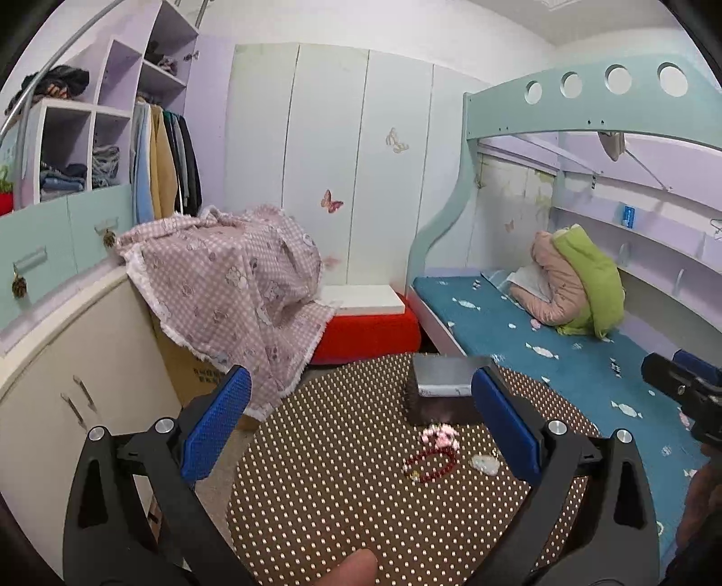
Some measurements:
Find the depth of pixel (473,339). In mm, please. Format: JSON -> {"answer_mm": 1114}
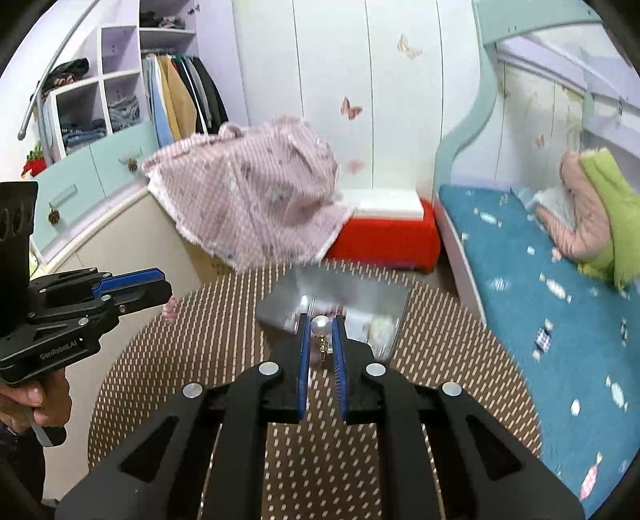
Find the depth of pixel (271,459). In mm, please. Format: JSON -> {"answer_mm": 175}
